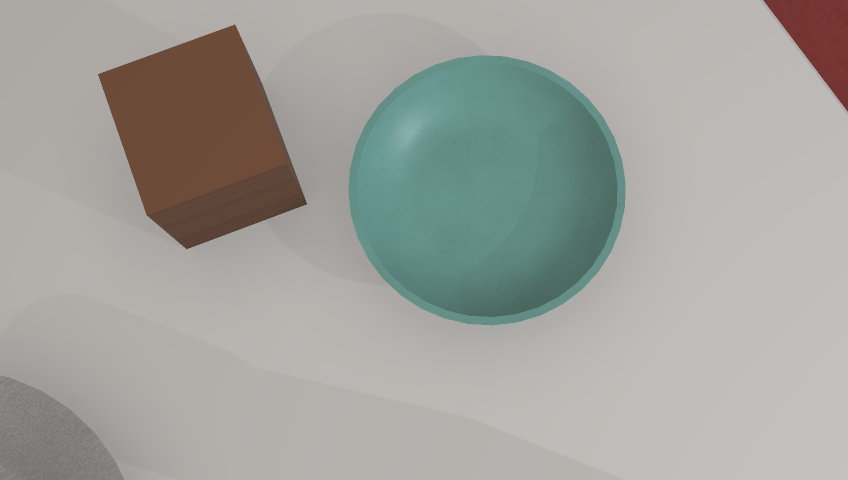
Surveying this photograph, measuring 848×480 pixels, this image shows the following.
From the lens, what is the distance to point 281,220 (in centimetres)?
44.1

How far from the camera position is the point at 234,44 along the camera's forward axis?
0.389 meters

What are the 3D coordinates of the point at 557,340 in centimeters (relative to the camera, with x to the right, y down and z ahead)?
(5.0, 3.8, 43.2)

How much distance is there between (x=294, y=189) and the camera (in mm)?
415

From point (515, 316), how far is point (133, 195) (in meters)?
0.154

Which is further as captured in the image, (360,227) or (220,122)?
(360,227)

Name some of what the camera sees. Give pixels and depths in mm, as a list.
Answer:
- bowl [487,190]: 438 mm

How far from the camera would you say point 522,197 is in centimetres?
43.8

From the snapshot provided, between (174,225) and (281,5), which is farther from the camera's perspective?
(281,5)

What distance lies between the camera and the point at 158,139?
0.383m

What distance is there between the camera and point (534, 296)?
421 millimetres

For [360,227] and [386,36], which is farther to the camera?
[386,36]

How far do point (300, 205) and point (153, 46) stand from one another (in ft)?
0.289

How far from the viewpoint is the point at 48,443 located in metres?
0.413

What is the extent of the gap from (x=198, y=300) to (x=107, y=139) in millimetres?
73

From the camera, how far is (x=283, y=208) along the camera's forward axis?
43.5 cm

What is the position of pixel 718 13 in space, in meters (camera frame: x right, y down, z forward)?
(0.116, -0.089, 0.455)

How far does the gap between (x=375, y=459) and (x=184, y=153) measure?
13.2cm
